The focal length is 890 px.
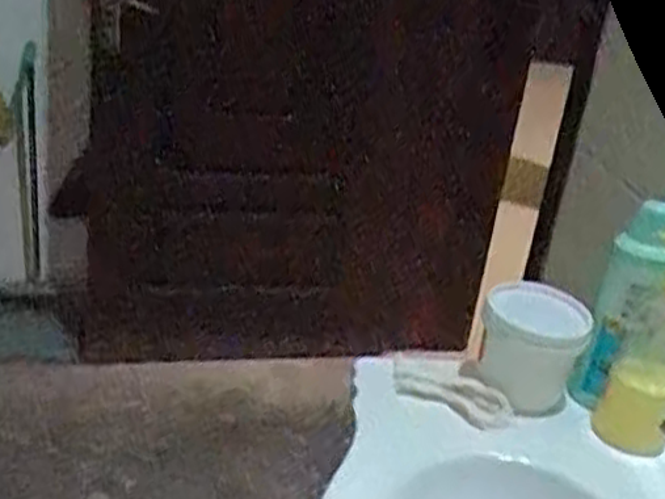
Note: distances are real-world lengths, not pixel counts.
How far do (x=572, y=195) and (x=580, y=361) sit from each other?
0.385 m

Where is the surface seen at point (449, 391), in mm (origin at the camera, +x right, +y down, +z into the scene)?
(139, 170, 1069)

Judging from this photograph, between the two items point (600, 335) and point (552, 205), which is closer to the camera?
point (600, 335)

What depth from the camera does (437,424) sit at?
1.067m

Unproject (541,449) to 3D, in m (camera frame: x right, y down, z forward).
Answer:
(0.240, 0.231, 1.037)

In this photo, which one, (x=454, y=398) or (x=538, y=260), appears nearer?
(x=454, y=398)

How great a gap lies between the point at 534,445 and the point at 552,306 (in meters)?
0.165

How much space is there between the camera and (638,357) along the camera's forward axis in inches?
41.10

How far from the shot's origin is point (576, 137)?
138.3 centimetres

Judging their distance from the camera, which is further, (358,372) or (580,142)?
(580,142)

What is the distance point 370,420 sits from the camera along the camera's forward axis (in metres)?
1.055

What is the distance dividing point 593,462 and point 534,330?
6.43 inches

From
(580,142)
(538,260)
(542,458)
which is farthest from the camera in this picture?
(538,260)

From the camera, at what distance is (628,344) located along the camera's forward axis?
1062 mm

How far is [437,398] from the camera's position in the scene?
107.3 cm

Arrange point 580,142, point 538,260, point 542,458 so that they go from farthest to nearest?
point 538,260, point 580,142, point 542,458

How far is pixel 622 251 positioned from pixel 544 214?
0.439 m

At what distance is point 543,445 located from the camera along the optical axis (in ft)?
3.413

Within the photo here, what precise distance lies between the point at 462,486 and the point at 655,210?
380 mm

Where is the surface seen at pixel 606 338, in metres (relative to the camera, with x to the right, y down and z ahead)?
(0.327, 0.106, 1.077)

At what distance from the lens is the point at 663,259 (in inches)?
40.58

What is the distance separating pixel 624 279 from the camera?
1062mm

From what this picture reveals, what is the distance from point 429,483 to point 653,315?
0.331 metres
